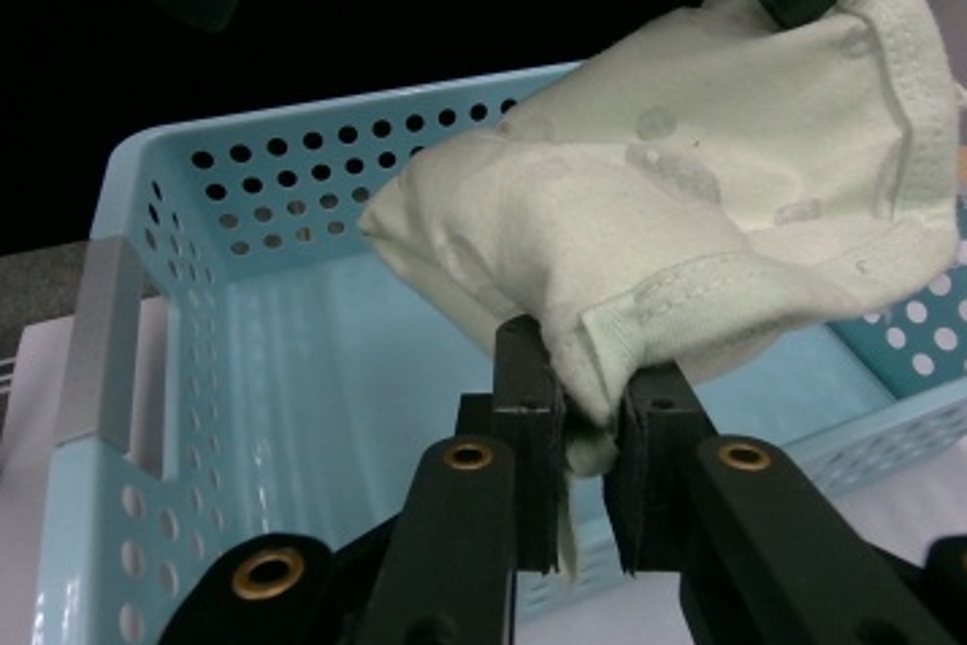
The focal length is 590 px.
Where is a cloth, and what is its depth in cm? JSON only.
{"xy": [697, 207], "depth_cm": 10.2}
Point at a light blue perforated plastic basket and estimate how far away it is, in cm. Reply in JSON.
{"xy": [304, 372], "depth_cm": 25.5}
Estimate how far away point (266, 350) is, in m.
0.262
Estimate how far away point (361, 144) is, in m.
0.261
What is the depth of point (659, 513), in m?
0.079
